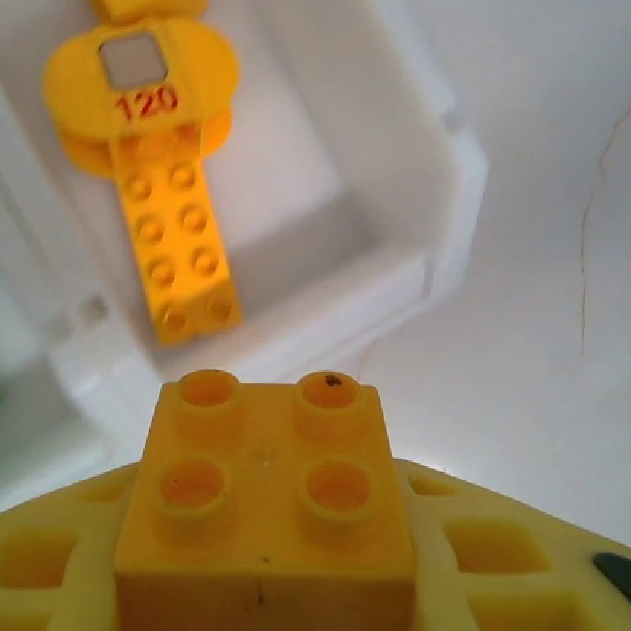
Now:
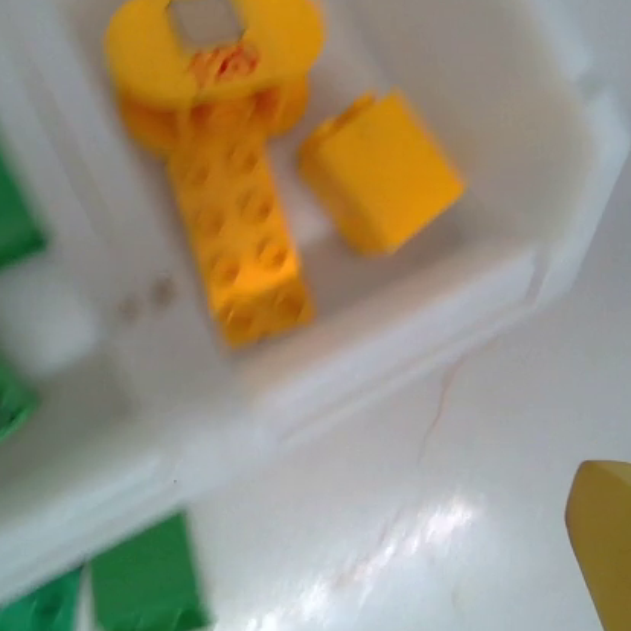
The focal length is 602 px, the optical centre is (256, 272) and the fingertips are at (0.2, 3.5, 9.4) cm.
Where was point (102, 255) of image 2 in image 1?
[40, 278]
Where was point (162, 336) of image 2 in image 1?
[95, 342]
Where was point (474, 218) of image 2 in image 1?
[381, 224]
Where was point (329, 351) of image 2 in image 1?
[251, 345]
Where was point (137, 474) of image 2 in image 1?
[84, 461]
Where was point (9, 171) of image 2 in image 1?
out of view
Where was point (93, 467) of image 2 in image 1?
[46, 454]
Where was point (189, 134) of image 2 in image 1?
[121, 162]
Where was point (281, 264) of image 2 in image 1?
[212, 271]
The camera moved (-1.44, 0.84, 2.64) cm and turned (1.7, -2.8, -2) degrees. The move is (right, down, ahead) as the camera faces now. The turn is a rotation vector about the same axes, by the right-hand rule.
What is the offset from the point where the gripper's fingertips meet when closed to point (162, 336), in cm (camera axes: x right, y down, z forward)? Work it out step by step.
In image 1: (95, 342)
Lens distortion: small
Without the rotation = (95, 342) rotated by (-1.7, 2.8, 2) degrees = (123, 354)
Disparity in x = 123 − 162 = -39 px
Pixels from centre = 123 − 256 = -133 px
Depth = (focal length × move right − pixels from centre × move ahead) ÷ disparity = (602 × (-1.44) − (-133) × 2.64) ÷ (-39) = (-866.88 − (-351.12)) ÷ (-39) = -515.76 ÷ (-39) = 13.2 cm
Right of the camera = (x − centre x) × depth ÷ focal length = (162 − 256) × 13.2 ÷ 602 = -2.1 cm
Down from the camera = (y − centre y) × depth ÷ focal length = (336 − 272) × 13.2 ÷ 602 = 1.4 cm
Offset = (right, down, depth) − fingertips = (-2.1, 1.4, 13.2) − (0.2, 3.5, 9.4) = (-2.3, -2.1, 3.8) cm
If I closed now, would that point be between the fingertips? no
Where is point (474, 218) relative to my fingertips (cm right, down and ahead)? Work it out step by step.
In image 1: (381, 224)
Lens distortion: small
Without the rotation = (381, 224) rotated by (-1.7, 2.8, 2) degrees = (413, 246)
Disparity in x = 413 − 474 = -61 px
Pixels from centre = 413 − 256 = 157 px
Depth = (focal length × move right − pixels from centre × move ahead) ÷ disparity = (602 × (-1.44) − 157 × 2.64) ÷ (-61) = (-866.88 − 414.48) ÷ (-61) = -1281.36 ÷ (-61) = 21.0 cm
Right of the camera = (x − centre x) × depth ÷ focal length = (474 − 256) × 21.0 ÷ 602 = 7.6 cm
Down from the camera = (y − centre y) × depth ÷ focal length = (218 − 272) × 21.0 ÷ 602 = -1.9 cm
Offset = (right, down, depth) − fingertips = (7.6, -1.9, 21.0) − (0.2, 3.5, 9.4) = (7.4, -5.4, 11.6) cm
If I closed now, would that point be between the fingertips? no
